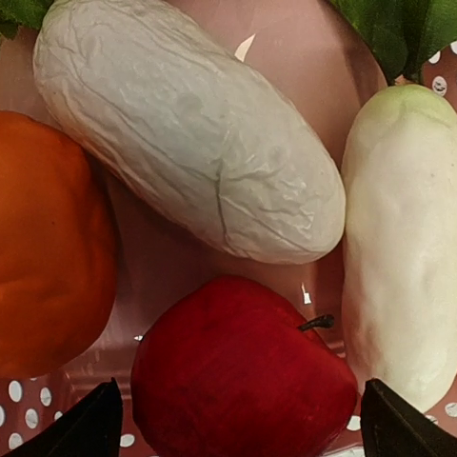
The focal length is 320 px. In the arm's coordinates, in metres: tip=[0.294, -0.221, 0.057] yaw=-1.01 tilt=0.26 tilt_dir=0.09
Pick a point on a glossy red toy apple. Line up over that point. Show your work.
Glossy red toy apple: pixel (232, 381)
Going straight down, the gripper lands at: (240, 401)
Offset right in the picture ≈ -0.003 m
Offset up in the picture ≈ 0.020 m
Picture right, in the arm's axes = (cos(yaw), sin(yaw)) = (cos(-1.01), sin(-1.01)) = (0.532, -0.847)
Picture up, in the arm's axes = (-sin(yaw), cos(yaw)) = (0.847, 0.532)
Move = offset right × picture right + offset up × picture up = -0.003 × (0.532, -0.847) + 0.020 × (0.847, 0.532) = (0.015, 0.013) m
Target = tip + move = (0.294, -0.221) + (0.015, 0.013) = (0.309, -0.208) m
Distance to move = √(0.015² + 0.013²) = 0.01985 m
Lined up already (within 0.02 m)? 0.01985 < 0.02, so yes
